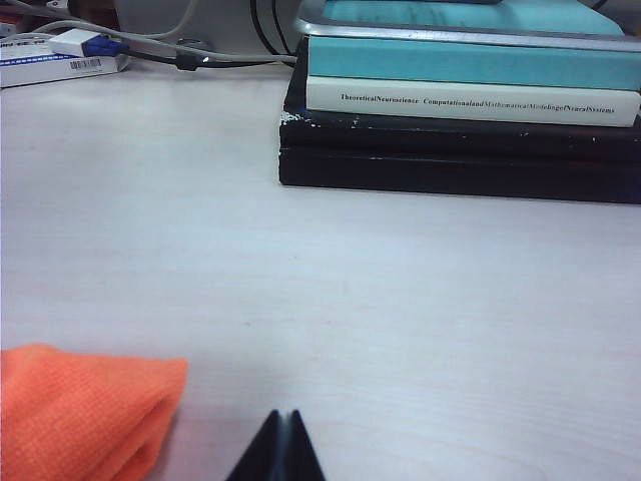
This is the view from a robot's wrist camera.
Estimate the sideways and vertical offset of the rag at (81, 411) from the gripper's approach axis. Left: 3.1 inches, then down: 2.1 inches
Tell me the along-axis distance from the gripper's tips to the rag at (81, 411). 1.6 inches
